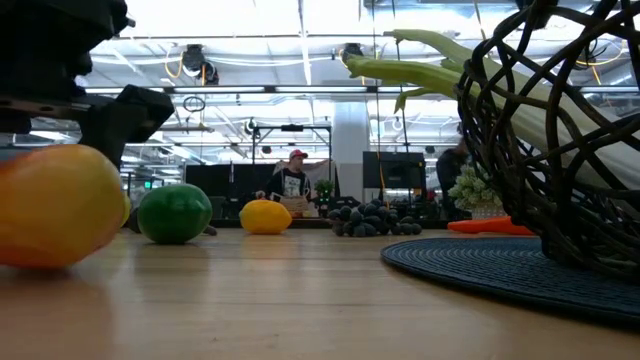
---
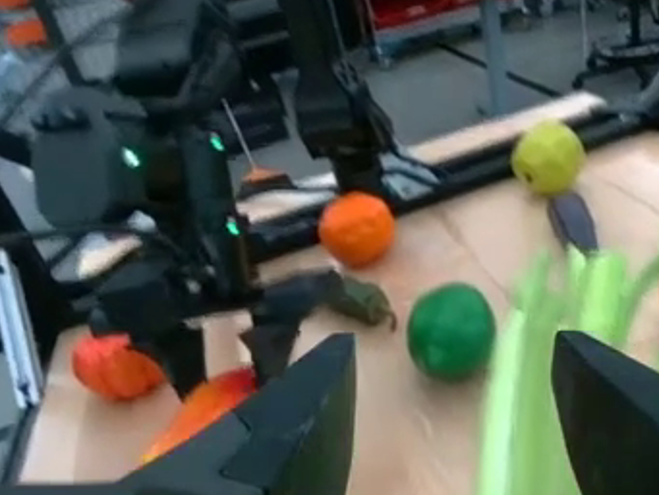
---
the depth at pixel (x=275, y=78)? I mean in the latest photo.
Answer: 3729 millimeters.
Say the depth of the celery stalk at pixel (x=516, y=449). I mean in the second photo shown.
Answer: 180 millimeters.
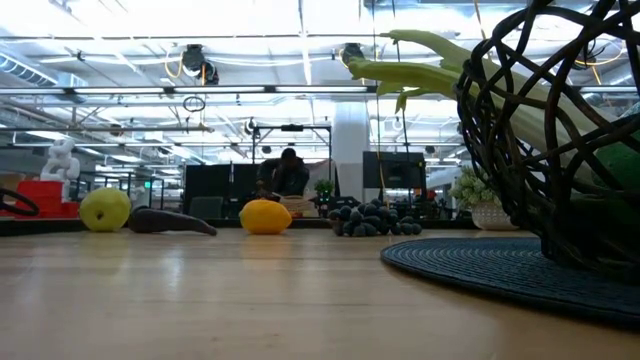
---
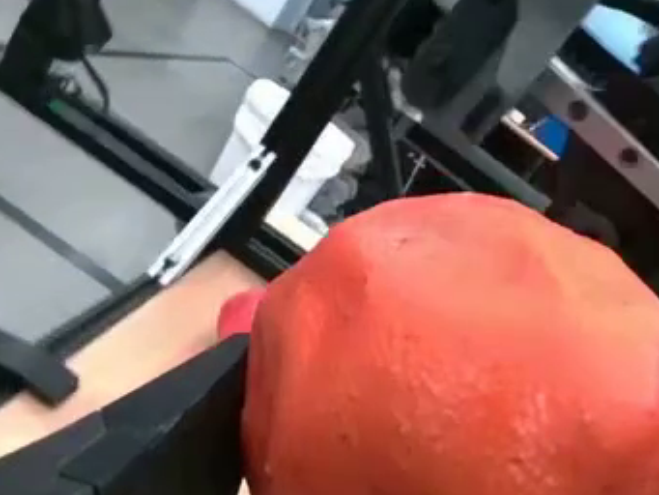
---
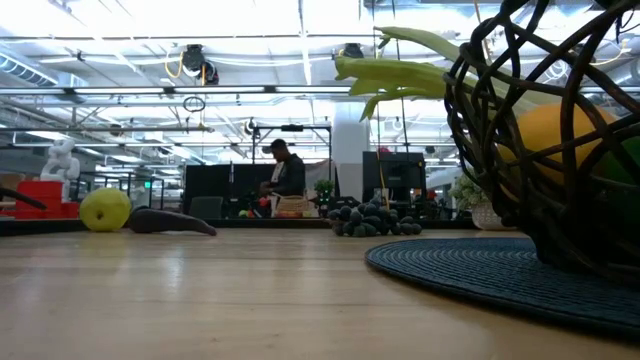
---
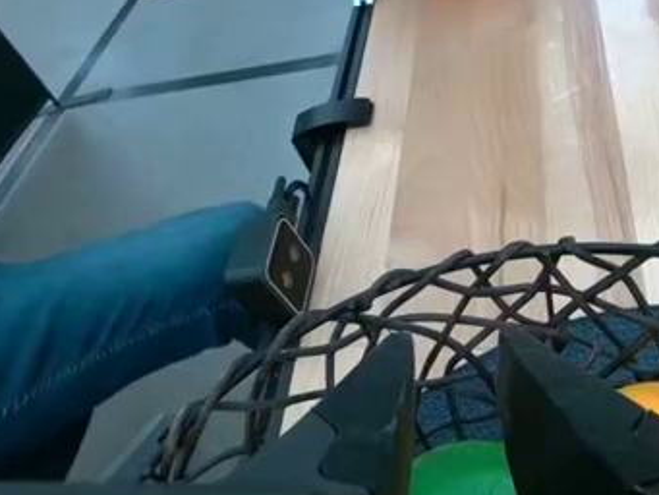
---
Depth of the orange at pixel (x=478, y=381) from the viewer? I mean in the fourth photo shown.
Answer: 66 millimeters.
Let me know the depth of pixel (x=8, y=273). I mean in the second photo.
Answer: 611 millimeters.
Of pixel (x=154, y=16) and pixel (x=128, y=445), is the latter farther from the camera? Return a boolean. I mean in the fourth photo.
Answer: False
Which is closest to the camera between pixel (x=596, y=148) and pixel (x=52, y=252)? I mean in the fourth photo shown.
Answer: Pixel (x=596, y=148).
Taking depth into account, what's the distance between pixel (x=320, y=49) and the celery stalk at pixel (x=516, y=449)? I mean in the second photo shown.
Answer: 504 millimeters.
